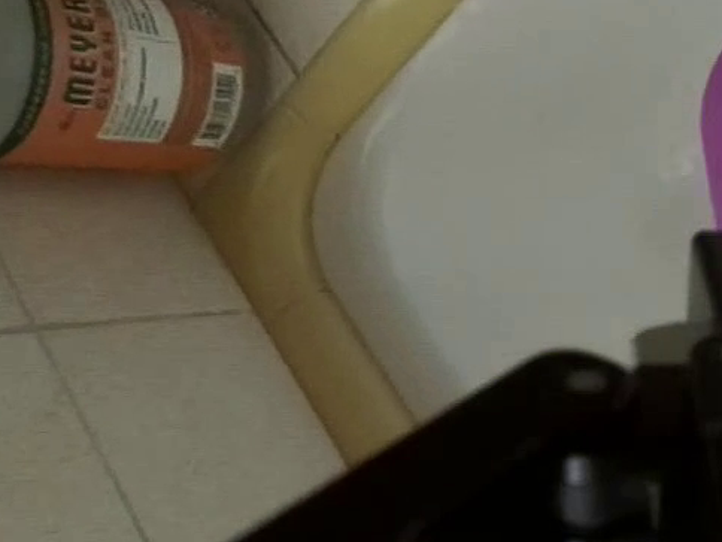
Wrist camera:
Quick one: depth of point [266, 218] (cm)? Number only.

44.0

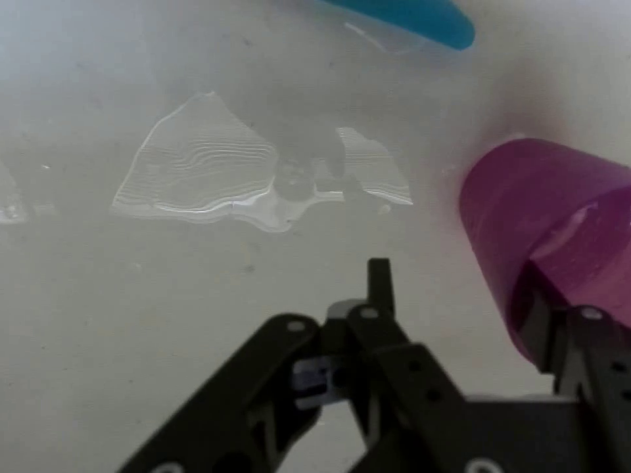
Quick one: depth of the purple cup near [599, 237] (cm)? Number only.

19.5

